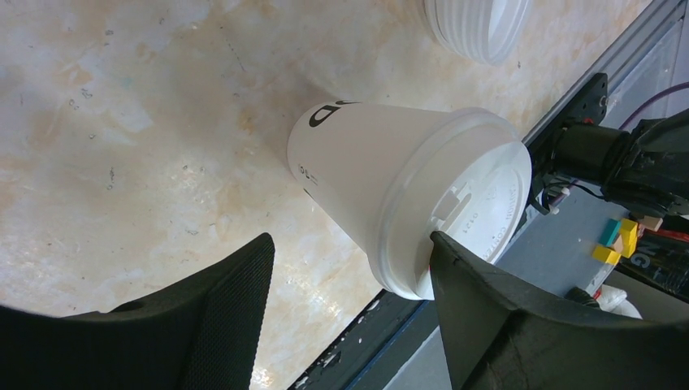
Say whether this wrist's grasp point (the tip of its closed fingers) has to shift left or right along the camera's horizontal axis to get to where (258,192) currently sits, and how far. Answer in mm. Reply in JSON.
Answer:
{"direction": "left", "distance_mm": 58}

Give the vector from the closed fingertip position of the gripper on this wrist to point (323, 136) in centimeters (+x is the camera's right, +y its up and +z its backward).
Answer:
(-1.4, 5.0, -3.6)

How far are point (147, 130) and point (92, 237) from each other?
0.203 ft

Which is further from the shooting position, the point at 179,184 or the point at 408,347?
the point at 408,347

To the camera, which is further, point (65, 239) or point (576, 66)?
point (576, 66)

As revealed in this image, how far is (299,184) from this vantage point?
236mm

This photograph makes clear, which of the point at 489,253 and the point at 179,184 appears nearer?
the point at 489,253

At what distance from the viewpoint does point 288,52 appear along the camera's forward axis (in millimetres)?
199

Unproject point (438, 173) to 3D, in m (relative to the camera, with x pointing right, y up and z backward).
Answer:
(0.032, 0.008, -0.128)

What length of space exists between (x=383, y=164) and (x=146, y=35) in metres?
0.12

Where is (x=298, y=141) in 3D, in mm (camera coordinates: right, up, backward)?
(-30, 31, -206)

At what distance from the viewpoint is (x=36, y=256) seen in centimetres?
16.6

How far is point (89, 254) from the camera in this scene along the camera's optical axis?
17.9 cm

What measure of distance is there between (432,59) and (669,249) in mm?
808

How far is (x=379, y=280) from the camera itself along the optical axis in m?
0.14

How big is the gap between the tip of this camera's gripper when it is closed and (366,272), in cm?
17.0

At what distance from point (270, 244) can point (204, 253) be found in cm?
9.2

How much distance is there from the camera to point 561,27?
13.51 inches

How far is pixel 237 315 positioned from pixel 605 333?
0.09m

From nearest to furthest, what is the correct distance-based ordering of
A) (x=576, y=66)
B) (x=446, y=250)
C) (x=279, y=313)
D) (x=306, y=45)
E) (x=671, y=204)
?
(x=446, y=250), (x=306, y=45), (x=279, y=313), (x=671, y=204), (x=576, y=66)

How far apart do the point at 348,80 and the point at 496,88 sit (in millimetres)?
166

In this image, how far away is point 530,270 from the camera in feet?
1.69

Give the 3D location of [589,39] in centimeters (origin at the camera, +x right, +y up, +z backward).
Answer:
(26.4, 17.2, -38.3)

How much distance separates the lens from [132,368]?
56 mm

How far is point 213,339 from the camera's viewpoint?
8.5cm

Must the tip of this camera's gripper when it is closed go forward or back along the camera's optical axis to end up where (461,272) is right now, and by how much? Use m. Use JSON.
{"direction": "back", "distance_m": 0.044}

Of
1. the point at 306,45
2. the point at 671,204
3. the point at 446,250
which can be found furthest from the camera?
the point at 671,204
